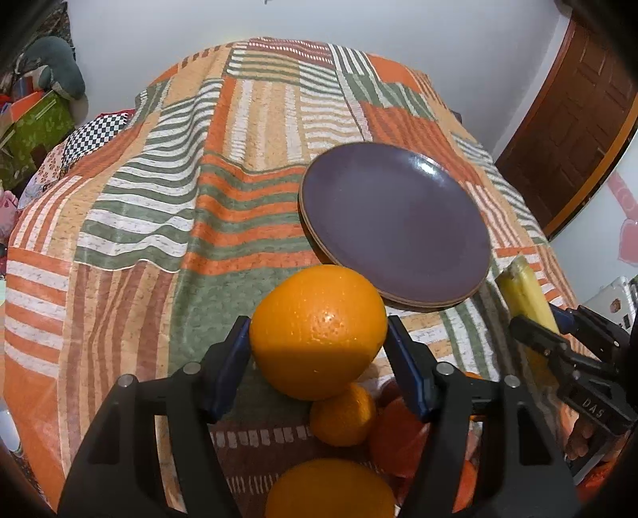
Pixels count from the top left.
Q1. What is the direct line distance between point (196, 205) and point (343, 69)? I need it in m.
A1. It comes to 0.428 m.

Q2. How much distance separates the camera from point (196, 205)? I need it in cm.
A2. The depth is 17.2 cm.

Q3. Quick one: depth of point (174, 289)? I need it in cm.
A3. I'd say 14.4 cm.

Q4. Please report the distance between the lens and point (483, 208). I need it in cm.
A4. The camera is 26.2 cm from point (483, 208).

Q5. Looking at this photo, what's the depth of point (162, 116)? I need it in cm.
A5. The camera is 26.5 cm from point (162, 116).

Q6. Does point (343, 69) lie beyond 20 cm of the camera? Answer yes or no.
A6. yes

